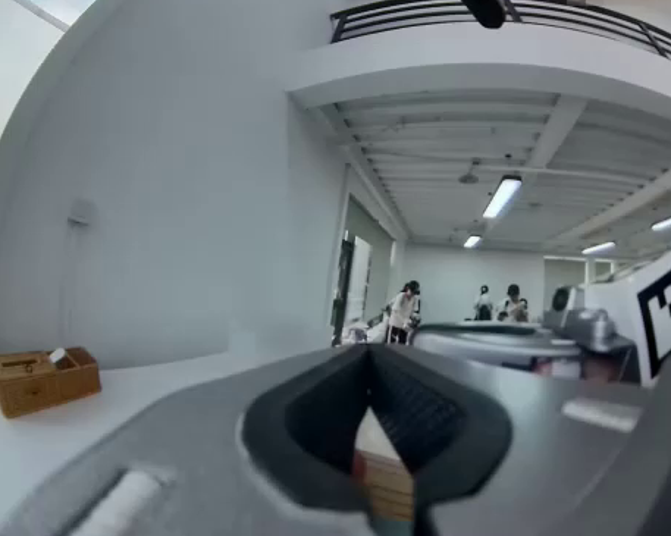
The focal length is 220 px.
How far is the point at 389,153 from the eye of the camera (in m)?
2.396

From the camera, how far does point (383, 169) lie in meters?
2.843

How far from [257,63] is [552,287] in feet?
23.442

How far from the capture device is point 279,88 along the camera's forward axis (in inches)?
49.94

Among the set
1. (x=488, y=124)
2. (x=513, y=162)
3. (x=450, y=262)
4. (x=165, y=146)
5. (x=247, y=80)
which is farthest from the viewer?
(x=450, y=262)

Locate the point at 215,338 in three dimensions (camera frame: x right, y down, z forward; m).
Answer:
(-0.707, 0.425, 1.235)

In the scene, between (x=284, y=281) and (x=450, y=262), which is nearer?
(x=284, y=281)

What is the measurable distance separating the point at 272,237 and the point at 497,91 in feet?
6.904

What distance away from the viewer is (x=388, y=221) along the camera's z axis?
438.0cm

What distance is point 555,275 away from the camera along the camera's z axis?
164.83 inches

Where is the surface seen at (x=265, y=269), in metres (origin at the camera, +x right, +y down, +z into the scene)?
(-0.497, 0.016, 1.550)

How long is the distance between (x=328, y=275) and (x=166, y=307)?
1680 mm

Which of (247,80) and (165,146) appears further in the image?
(247,80)

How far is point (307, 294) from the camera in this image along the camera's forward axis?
2106 millimetres

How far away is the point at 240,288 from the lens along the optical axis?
4.480 ft

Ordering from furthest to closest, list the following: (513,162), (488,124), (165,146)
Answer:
(513,162)
(488,124)
(165,146)

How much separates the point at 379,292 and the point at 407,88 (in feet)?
14.875

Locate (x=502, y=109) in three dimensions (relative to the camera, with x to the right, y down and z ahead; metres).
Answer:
(1.411, -1.318, 1.271)

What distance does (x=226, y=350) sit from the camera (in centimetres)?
131.9

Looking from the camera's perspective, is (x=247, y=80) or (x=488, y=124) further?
(x=488, y=124)

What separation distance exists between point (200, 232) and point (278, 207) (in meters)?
0.631

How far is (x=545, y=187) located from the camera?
7.082 feet

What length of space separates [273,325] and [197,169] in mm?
1211
